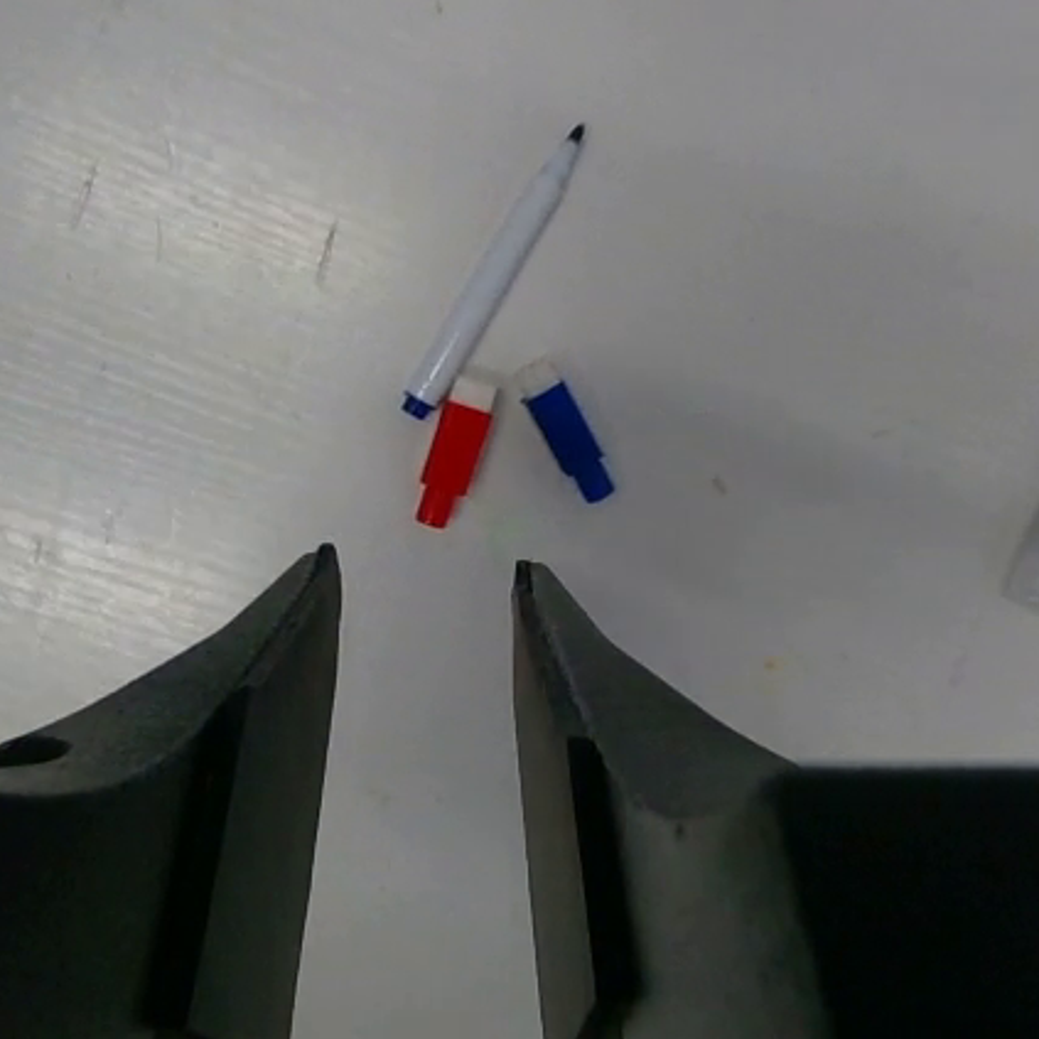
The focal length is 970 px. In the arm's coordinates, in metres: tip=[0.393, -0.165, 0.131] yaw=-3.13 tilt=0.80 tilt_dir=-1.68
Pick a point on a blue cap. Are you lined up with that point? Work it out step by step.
Blue cap: pixel (548, 396)
Going straight down, the gripper lands at: (396, 490)
Error right in the picture ~ 0.039 m
Error up in the picture ~ 0.027 m
Picture right, in the arm's axes = (cos(yaw), sin(yaw)) = (cos(-3.13), sin(-3.13)) = (-1.000, -0.012)
Picture up, in the arm's axes = (-sin(yaw), cos(yaw)) = (0.012, -1.000)
Move = error right * picture right + error up * picture up = 0.039 * (-1.000, -0.012) + 0.027 * (0.012, -1.000) = (-0.039, -0.027) m
Target = tip + move = (0.393, -0.165) + (-0.039, -0.027) = (0.354, -0.192) m
Length of the move = sqrt((-0.039)**2 + (-0.027)**2) = 0.047 m
Lined up (within 0.02 m)? 0.047 >= 0.02, so no
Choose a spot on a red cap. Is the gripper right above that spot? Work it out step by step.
Red cap: pixel (465, 411)
Going straight down, the gripper lands at: (396, 490)
Error right in the picture ~ 0.017 m
Error up in the picture ~ 0.022 m
Picture right, in the arm's axes = (cos(yaw), sin(yaw)) = (cos(-3.13), sin(-3.13)) = (-1.000, -0.012)
Picture up, in the arm's axes = (-sin(yaw), cos(yaw)) = (0.012, -1.000)
Move = error right * picture right + error up * picture up = 0.017 * (-1.000, -0.012) + 0.022 * (0.012, -1.000) = (-0.017, -0.022) m
Target = tip + move = (0.393, -0.165) + (-0.017, -0.022) = (0.376, -0.187) m
Length of the move = sqrt((-0.017)**2 + (-0.022)**2) = 0.028 m
Lined up (within 0.02 m)? 0.028 >= 0.02, so no
